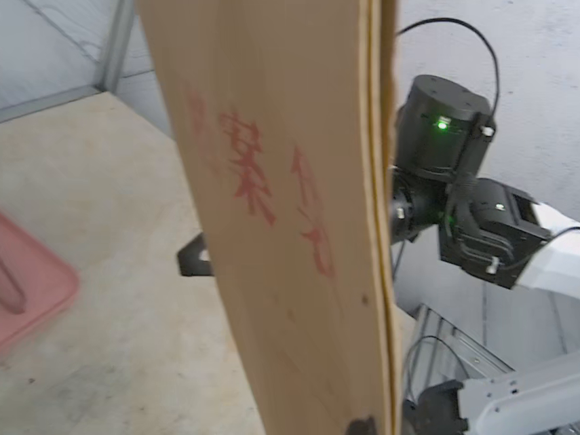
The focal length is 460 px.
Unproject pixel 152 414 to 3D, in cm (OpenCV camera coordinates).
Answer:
(-14.1, 19.8, 54.7)

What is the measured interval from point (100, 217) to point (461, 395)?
528mm

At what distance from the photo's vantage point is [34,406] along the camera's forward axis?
51.1 cm

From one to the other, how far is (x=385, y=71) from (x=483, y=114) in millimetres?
275

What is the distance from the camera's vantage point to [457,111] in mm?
301

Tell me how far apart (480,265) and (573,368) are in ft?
0.685

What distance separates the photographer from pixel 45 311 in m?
0.575

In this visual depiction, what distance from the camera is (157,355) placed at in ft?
1.949

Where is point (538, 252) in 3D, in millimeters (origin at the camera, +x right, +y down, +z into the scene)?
(207, 28, 352)

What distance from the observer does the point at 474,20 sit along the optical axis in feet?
1.983

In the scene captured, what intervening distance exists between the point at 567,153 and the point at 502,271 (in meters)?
0.376

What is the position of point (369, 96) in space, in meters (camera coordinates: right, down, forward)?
(0.012, -0.017, 0.066)

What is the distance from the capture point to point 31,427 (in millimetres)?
499

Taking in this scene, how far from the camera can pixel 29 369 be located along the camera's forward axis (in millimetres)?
532

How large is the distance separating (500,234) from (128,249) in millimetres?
509

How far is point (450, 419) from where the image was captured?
50.9 centimetres

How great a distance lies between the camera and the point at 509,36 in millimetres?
592
